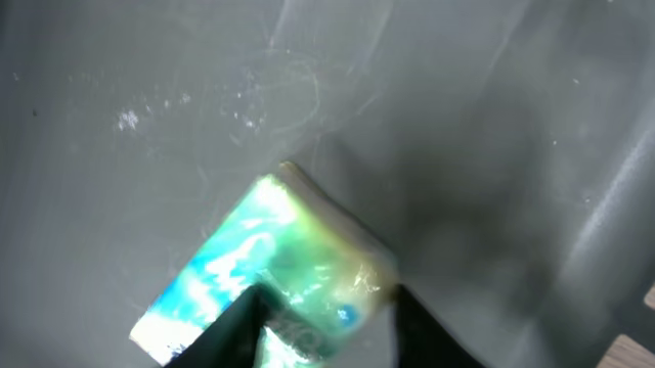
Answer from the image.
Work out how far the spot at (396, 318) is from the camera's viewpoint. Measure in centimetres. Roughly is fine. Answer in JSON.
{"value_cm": 8}

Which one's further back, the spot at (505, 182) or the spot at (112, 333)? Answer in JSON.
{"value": "spot at (112, 333)"}

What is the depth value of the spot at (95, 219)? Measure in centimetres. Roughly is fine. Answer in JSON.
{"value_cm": 13}

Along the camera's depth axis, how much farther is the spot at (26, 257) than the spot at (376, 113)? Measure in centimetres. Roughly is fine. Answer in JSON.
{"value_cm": 2}

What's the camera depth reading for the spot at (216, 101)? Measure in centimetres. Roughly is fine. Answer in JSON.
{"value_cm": 11}

